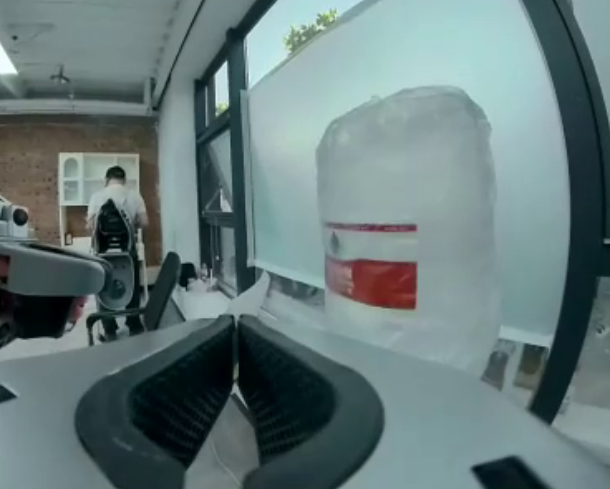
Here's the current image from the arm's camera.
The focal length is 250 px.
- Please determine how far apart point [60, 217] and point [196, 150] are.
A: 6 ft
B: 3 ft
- A
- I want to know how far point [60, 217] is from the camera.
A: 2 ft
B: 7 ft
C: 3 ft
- B
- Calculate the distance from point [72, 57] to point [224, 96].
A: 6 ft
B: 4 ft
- A
